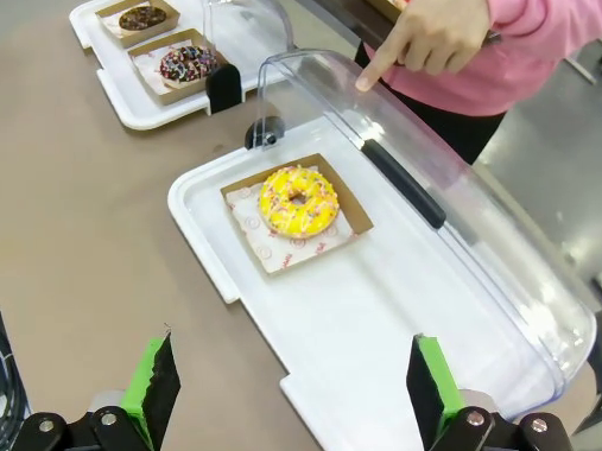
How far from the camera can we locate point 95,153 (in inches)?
22.25

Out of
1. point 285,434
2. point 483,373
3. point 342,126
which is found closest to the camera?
point 342,126

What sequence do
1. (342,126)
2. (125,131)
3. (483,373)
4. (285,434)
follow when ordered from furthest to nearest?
(125,131), (483,373), (285,434), (342,126)

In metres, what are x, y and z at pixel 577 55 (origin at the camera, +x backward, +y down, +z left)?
(-2.627, -1.299, -2.132)

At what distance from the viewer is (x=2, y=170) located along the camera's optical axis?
53.6cm

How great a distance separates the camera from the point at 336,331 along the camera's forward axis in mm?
457

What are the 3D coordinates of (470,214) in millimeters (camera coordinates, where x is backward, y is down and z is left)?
(-333, -9, -139)

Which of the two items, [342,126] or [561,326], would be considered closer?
[561,326]

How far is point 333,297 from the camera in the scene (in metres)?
0.479

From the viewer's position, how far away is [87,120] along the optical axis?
599mm

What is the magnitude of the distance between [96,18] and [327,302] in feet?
2.365

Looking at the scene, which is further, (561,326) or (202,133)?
(202,133)

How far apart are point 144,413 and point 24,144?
636 mm

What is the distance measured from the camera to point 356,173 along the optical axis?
579mm

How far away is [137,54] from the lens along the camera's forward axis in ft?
2.153

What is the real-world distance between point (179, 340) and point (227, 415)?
0.319 ft

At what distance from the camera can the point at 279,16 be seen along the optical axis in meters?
0.569

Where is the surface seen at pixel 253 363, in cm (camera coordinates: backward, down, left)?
(-43.5, 14.6, 4.9)

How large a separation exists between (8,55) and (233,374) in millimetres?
777

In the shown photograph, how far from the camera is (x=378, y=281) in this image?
495 millimetres

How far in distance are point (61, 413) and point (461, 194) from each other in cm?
45.3

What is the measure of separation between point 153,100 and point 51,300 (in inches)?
13.36

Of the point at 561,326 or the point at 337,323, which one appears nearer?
the point at 561,326
